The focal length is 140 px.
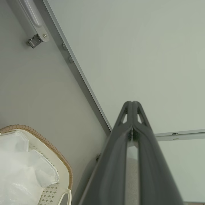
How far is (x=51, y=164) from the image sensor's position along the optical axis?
48.7 cm

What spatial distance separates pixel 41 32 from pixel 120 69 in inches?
14.01

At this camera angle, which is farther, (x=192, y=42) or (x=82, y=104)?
(x=82, y=104)

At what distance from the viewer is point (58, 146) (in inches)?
25.73

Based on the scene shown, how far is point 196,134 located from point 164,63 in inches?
20.02

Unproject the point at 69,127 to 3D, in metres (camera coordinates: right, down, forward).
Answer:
(-0.159, 0.122, 0.725)

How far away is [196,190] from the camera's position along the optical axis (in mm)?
1123

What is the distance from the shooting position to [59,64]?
0.730m

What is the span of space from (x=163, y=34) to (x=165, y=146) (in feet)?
2.358

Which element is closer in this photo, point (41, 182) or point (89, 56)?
point (41, 182)

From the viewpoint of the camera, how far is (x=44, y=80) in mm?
641

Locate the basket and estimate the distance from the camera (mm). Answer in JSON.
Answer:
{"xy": [59, 159], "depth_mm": 472}

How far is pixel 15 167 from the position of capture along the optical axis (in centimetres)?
44.6

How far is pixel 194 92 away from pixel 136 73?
1.004ft

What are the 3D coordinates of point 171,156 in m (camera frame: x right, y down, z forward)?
(0.498, 0.398, 0.950)

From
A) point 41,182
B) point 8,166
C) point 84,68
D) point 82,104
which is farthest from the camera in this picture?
point 82,104

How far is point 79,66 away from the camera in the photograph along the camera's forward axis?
738 millimetres

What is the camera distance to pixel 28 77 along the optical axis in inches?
23.02
